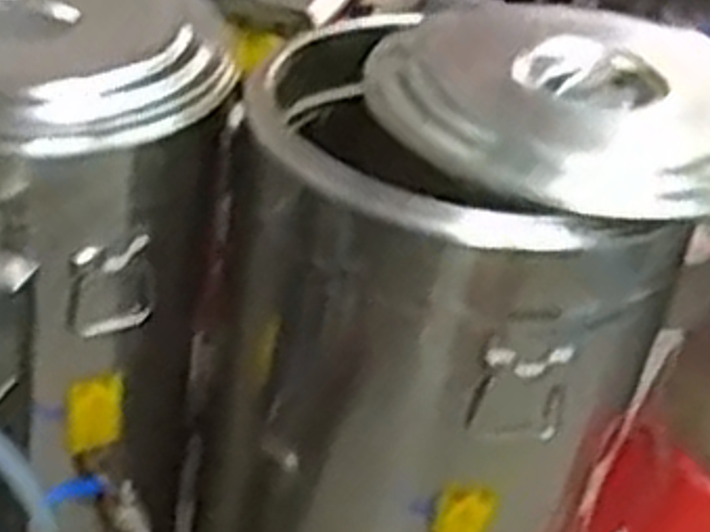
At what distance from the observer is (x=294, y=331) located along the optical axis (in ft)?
4.724

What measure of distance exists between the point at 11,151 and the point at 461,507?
0.555 metres

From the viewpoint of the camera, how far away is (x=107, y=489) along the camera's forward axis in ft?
4.707

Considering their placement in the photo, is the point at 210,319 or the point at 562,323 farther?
the point at 210,319

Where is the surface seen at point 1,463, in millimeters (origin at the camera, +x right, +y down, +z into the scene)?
(-320, 179, 1240)

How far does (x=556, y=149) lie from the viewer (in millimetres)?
1368

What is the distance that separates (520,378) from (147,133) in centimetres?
41.5

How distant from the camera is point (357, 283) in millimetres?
1395

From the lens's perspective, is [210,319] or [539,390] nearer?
[539,390]

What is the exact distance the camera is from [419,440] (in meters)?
1.409

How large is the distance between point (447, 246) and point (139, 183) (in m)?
0.304

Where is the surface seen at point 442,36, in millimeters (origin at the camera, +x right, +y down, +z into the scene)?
(85, -232, 1477)

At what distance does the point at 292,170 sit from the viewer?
135.9 cm

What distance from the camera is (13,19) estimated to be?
4.684 feet

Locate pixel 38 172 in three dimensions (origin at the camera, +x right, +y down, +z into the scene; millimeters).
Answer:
(-296, -88, 1299)

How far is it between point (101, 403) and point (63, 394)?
4.2 cm

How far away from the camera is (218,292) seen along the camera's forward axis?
1.536m

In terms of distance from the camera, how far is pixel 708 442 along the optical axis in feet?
5.127

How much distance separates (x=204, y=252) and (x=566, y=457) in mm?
429

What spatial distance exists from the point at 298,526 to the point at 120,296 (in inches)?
12.81

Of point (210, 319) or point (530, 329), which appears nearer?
point (530, 329)
